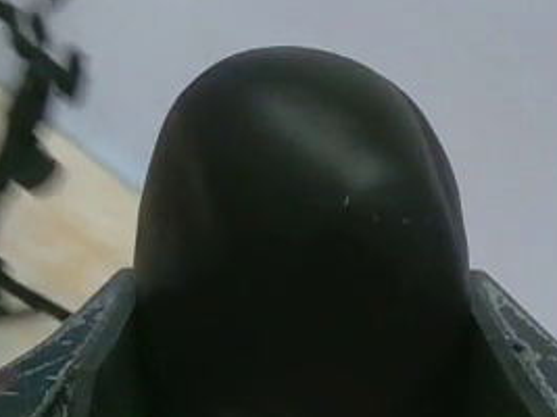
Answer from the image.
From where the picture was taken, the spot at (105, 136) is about 30.6 in away.
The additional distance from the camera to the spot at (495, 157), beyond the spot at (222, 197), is 20.6 in.
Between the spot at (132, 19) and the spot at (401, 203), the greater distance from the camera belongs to the spot at (132, 19).
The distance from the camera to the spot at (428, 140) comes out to 4.8 in.
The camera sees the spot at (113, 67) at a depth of 29.5 in.
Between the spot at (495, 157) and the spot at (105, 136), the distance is 13.2 in.
